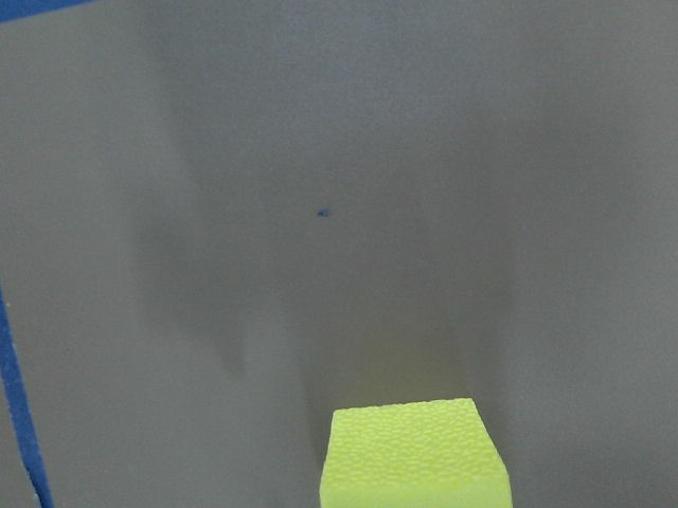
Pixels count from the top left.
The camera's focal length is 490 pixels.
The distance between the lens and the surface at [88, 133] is 21 cm.
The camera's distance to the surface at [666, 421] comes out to 21 cm.
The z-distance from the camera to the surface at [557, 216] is 20 cm.
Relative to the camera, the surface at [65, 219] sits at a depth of 22 cm.
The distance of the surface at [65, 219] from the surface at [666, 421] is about 28 cm.
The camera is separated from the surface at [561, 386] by 21 cm.
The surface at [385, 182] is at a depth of 21 cm.
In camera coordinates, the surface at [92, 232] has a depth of 22 cm.
